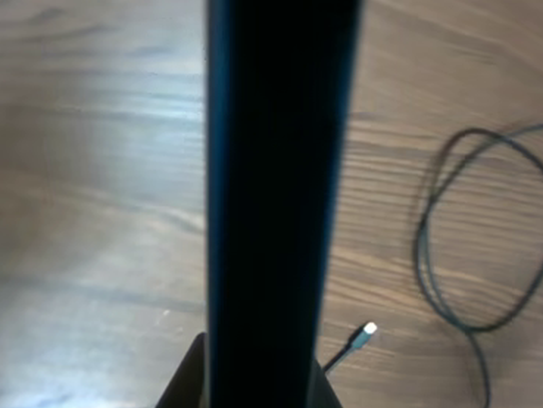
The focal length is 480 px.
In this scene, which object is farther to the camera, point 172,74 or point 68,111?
point 172,74

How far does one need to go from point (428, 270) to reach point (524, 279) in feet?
0.41

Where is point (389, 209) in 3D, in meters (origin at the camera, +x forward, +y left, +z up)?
(0.453, -0.107, -0.005)

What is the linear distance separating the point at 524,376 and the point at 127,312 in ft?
1.47

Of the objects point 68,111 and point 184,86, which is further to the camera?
point 184,86

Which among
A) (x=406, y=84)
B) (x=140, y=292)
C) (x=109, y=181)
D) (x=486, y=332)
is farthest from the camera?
(x=486, y=332)

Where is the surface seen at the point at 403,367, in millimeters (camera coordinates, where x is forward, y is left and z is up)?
(492, -130, -162)

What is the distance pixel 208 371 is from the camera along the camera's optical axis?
0.194ft

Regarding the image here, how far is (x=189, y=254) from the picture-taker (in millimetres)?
387

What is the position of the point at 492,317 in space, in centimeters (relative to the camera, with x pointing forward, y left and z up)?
(52.5, -23.0, -11.9)

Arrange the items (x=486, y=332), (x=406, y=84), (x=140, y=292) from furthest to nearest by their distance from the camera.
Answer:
(x=486, y=332)
(x=406, y=84)
(x=140, y=292)

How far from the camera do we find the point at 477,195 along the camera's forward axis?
0.49m

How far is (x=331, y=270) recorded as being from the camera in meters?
0.44

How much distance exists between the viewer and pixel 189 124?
0.37m

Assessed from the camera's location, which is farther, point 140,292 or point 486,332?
point 486,332

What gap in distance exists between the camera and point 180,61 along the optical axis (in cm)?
36.0

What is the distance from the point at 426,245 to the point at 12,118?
1.239ft

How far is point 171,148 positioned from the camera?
368 mm

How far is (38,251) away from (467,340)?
1.401 ft

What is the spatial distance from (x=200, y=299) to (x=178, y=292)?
0.80 inches

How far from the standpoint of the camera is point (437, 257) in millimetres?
484

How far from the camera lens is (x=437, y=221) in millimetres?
476

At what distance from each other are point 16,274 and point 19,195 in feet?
0.20
